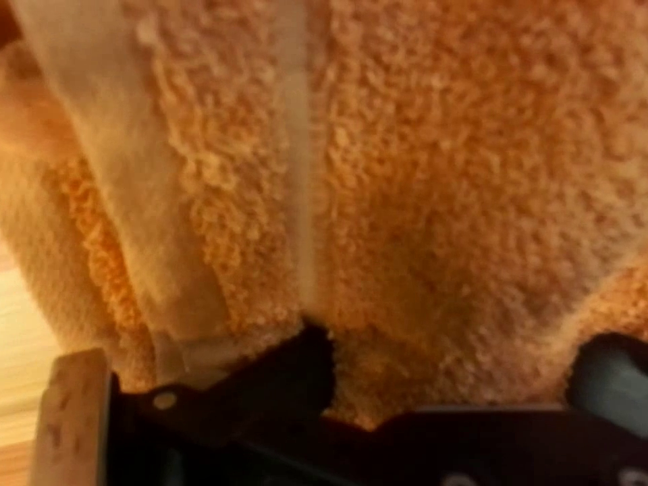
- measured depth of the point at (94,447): 83 mm
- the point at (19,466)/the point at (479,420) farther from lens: the point at (19,466)
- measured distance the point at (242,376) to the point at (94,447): 31 mm
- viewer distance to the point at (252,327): 118 mm
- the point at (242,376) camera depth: 106 mm
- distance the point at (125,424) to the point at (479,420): 64 mm
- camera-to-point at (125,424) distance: 90 mm
